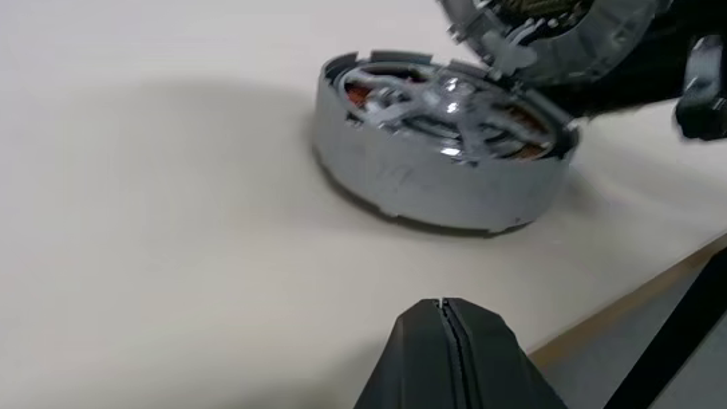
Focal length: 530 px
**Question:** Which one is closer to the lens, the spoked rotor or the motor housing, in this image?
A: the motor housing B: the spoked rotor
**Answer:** A

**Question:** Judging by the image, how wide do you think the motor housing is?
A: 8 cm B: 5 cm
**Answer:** A

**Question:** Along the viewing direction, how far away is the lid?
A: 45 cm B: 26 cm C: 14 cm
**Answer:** C

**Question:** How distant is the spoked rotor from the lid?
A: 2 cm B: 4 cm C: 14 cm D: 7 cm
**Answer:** B

